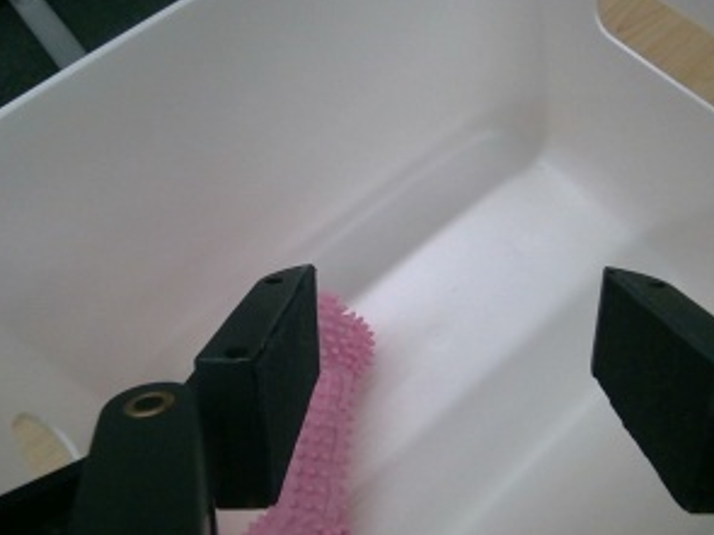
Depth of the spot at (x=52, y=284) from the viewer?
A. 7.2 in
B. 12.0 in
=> A
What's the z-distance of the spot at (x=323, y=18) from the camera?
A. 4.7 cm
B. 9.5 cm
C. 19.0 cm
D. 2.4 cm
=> C
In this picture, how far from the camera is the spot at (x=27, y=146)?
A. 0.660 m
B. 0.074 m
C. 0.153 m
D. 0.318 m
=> C
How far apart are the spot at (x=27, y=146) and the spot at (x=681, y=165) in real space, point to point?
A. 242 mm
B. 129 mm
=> A
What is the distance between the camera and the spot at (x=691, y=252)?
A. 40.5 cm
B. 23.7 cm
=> B
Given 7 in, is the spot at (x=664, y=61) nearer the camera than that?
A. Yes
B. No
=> B
